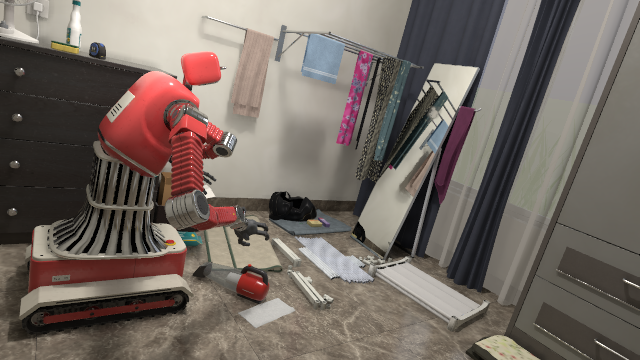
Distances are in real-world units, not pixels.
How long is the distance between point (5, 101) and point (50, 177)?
0.356m

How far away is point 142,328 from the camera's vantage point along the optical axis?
1.397m

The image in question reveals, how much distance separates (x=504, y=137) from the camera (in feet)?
7.549

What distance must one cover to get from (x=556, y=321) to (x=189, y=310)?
65.11 inches

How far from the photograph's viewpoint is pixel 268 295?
1.809 metres

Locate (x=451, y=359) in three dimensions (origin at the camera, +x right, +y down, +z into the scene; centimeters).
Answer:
(58.6, 80.0, 166.5)

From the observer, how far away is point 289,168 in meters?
2.946

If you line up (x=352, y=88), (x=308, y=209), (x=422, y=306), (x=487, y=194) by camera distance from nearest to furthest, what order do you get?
(x=422, y=306)
(x=487, y=194)
(x=352, y=88)
(x=308, y=209)

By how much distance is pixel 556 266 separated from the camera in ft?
5.724

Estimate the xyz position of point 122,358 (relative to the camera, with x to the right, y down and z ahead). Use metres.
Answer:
(-0.657, 0.594, 1.243)

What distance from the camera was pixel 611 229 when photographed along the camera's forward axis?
1.585 m

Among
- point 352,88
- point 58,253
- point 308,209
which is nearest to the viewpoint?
point 58,253

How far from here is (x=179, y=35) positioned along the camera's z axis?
2202mm

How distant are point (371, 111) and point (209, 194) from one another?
157.9cm

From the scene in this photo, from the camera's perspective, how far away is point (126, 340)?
132.2 cm

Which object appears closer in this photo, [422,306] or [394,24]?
[422,306]

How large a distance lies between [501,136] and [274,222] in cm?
161.7

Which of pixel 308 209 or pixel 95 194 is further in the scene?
pixel 308 209

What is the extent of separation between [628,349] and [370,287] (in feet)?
3.766

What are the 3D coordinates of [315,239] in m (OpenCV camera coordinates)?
(-0.031, 0.413, 2.595)

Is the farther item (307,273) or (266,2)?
(266,2)

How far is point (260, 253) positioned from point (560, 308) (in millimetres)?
1534

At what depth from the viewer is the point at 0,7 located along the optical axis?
1742 millimetres
